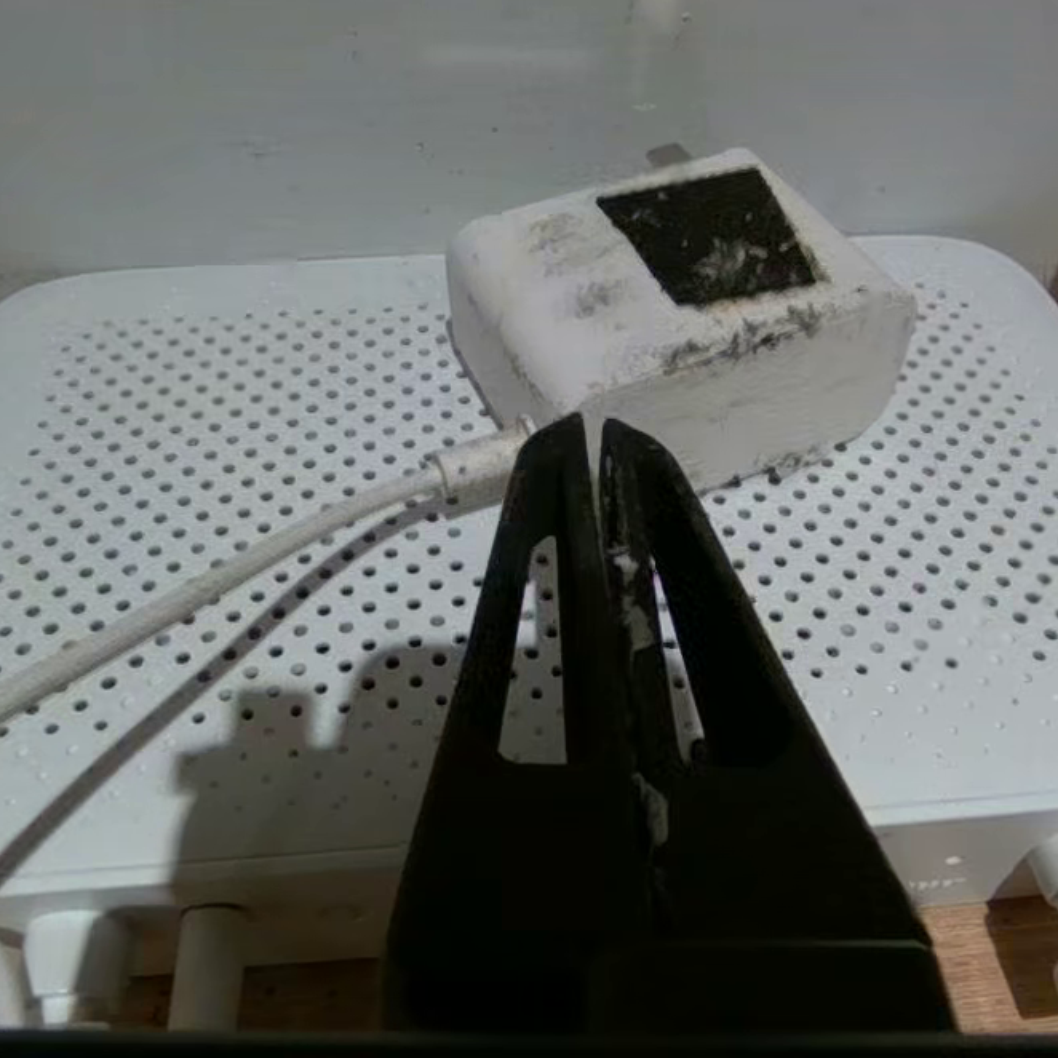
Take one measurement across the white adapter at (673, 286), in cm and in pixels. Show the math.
True size: about 5.1 cm
Endpoints: (644, 174), (726, 483)
Size in the image = sqrt((726 - 644)^2 + (483 - 174)^2) = 320 px
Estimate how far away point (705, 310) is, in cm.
14.7
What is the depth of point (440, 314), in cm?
19.4
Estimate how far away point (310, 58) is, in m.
0.18
